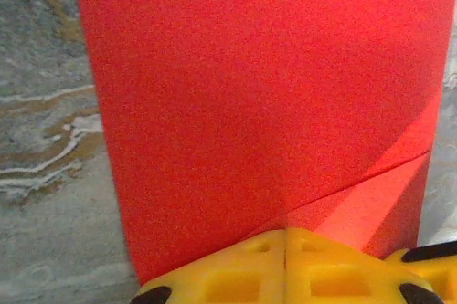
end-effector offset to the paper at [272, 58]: 0 centimeters to the left, 5 centimeters up and 0 centimeters forward
